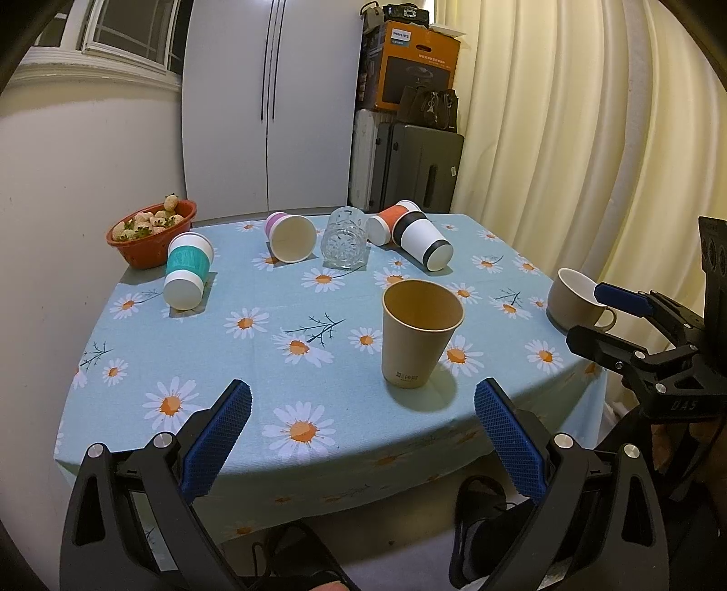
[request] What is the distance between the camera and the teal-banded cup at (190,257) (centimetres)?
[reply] I'd estimate 31.0 centimetres.
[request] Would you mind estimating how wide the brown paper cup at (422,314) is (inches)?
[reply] Around 2.2 inches, I'd say.
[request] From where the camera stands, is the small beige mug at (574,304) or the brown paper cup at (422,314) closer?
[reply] The brown paper cup, by the look of it.
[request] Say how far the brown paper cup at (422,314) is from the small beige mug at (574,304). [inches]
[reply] Around 9.7 inches, point to point.
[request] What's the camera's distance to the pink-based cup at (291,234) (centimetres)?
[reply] 40.4 centimetres or so.
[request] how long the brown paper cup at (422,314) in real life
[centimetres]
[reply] I make the brown paper cup at (422,314) about 9.9 centimetres.
